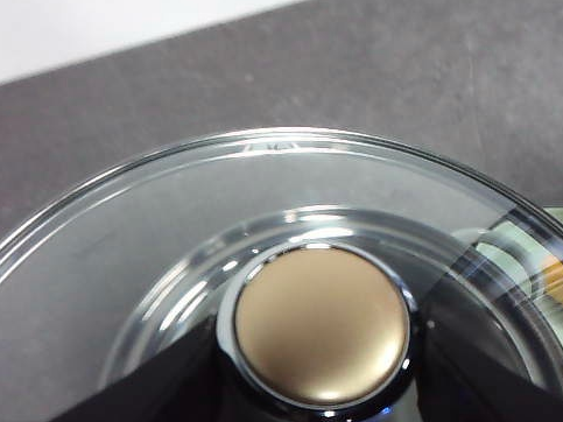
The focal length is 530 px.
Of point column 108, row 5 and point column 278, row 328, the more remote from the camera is point column 108, row 5.
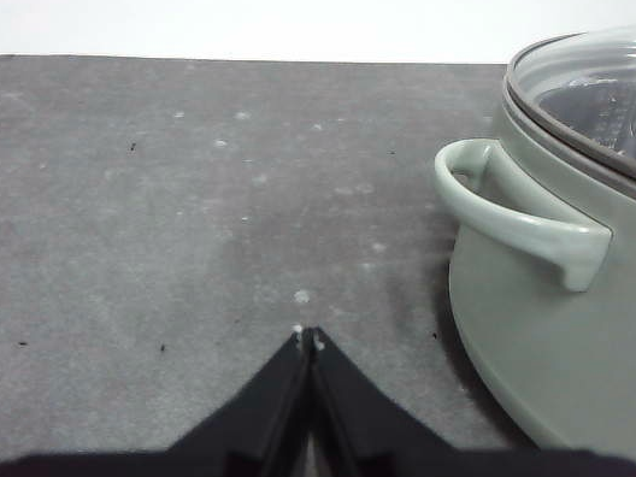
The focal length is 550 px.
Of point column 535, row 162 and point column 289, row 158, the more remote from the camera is point column 289, row 158.
